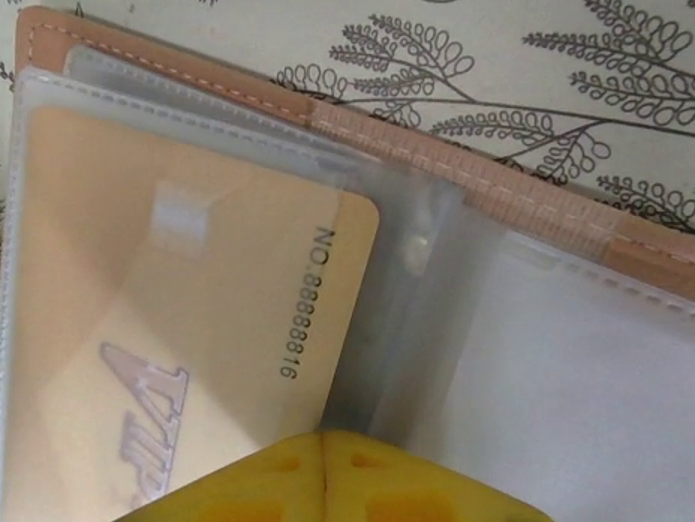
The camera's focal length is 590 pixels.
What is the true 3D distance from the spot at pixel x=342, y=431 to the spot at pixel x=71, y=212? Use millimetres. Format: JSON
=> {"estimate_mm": 57}
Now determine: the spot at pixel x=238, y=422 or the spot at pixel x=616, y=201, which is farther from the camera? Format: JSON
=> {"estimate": "spot at pixel x=238, y=422"}
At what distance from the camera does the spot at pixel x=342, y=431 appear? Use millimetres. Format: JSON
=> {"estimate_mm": 91}
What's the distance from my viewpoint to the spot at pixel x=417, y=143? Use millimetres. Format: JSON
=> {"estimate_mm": 83}
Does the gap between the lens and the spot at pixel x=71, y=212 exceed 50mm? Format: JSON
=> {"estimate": true}
